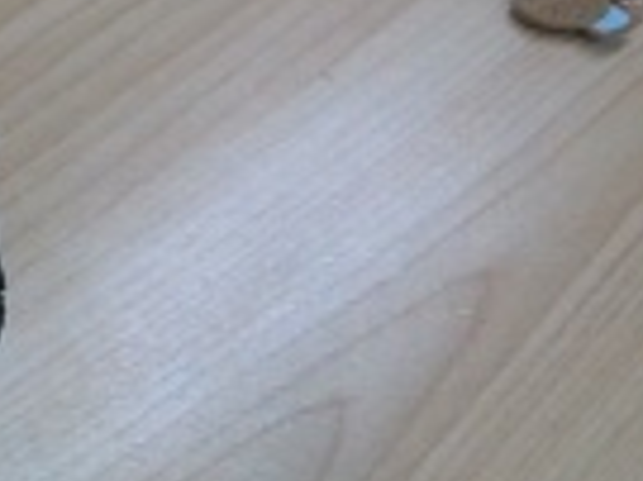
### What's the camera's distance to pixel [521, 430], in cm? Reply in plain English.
Looks like 18.4 centimetres.

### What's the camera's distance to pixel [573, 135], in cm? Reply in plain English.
Looks like 22.1 centimetres.

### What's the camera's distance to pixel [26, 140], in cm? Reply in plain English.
Looks like 19.6 centimetres.

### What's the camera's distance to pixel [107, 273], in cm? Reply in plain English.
Looks like 18.5 centimetres.

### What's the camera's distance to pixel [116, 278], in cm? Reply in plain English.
Looks like 18.4 centimetres.

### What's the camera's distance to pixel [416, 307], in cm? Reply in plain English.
Looks like 19.2 centimetres.

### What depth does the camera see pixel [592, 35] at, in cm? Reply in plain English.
23.7 centimetres, roughly.

